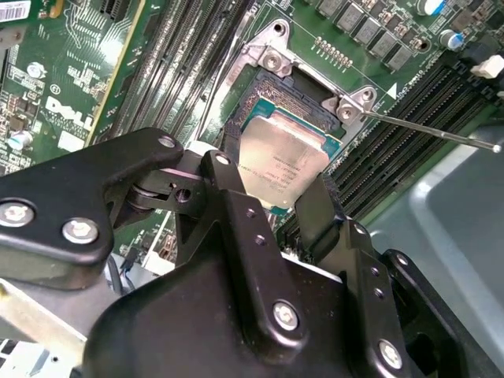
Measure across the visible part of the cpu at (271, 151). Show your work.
True size ≈ 4.2 cm
Opposite edges: (241, 133), (314, 179)
Apparent size = √((314 − 241)² + (179 − 133)²) = 86 px
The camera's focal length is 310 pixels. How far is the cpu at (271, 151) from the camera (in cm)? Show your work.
Depth = focal length × true size / apparent size = 310 × 4.2 / 86 = 15.1 cm
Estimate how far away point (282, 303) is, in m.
0.064
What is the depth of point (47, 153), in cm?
18.6
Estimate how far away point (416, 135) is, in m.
0.168
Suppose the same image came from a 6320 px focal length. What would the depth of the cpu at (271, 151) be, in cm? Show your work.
Depth = focal length × true size / apparent size = 6320 × 4.2 / 86 = 308.7 cm
